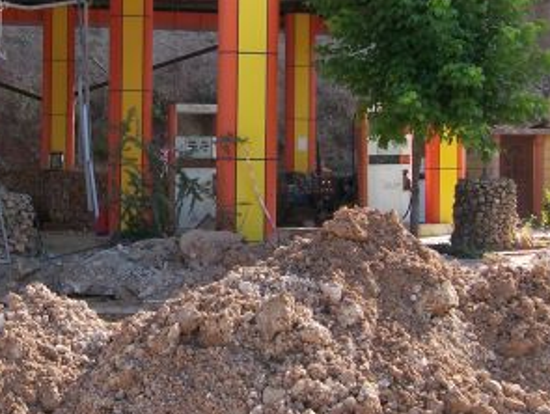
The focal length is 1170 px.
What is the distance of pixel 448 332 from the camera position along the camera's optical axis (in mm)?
8327

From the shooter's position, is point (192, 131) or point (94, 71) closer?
point (192, 131)

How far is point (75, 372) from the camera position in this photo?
767 cm

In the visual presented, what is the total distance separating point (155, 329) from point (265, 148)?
514 centimetres

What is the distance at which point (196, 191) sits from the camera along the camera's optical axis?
553 inches

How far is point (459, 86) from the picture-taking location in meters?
13.3

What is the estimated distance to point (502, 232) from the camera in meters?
14.5

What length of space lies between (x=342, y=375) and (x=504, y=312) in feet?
5.56

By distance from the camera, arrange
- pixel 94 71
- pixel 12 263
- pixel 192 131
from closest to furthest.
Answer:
pixel 12 263 < pixel 192 131 < pixel 94 71

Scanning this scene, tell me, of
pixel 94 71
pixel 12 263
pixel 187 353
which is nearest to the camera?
pixel 187 353

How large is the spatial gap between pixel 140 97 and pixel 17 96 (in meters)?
14.2

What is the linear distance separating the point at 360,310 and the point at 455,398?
2.75 ft

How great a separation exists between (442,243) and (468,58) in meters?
3.18

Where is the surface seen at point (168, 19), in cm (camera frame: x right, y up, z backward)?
(-219, 388, -2395)

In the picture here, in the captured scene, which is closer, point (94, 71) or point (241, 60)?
point (241, 60)

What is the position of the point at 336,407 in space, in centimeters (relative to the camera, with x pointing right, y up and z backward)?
(37, -124, -732)

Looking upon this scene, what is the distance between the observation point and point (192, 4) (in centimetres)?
2380

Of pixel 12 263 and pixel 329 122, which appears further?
pixel 329 122

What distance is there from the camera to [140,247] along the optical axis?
1215 cm

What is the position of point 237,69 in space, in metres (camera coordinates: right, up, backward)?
(-0.40, 1.46, -12.43)

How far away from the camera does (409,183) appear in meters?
21.0

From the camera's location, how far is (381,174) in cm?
2084

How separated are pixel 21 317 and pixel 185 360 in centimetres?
130
